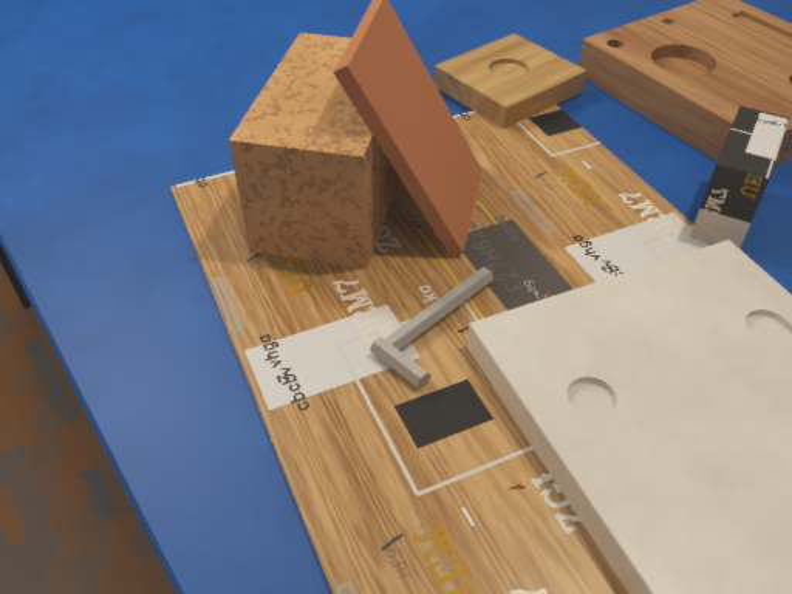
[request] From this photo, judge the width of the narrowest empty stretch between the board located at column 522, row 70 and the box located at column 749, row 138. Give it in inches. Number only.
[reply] 4.6
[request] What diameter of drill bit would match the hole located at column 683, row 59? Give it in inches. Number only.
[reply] 1.7
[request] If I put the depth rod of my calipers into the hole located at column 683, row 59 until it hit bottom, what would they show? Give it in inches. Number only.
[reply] 0.4
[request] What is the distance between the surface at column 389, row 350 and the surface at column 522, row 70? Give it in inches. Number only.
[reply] 10.5
